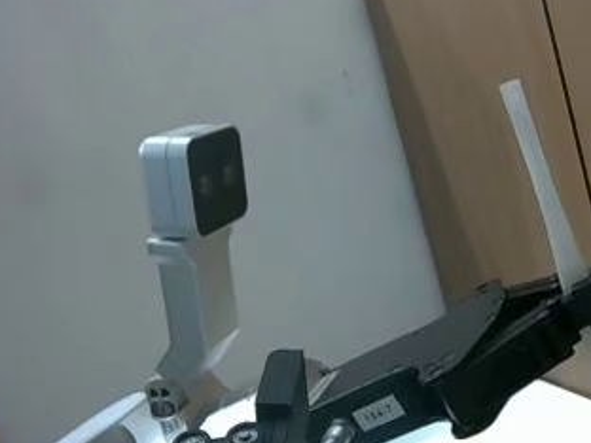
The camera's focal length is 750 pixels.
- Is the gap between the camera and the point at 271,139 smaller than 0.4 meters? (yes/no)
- no
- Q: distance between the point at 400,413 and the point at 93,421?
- That's roughly 17.6 centimeters.
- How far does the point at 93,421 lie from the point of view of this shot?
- Around 39.1 centimeters.
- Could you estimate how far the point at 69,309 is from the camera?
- It's about 86.5 centimeters away.
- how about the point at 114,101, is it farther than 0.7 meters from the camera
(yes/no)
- yes
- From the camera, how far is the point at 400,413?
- Roughly 28.7 centimeters.
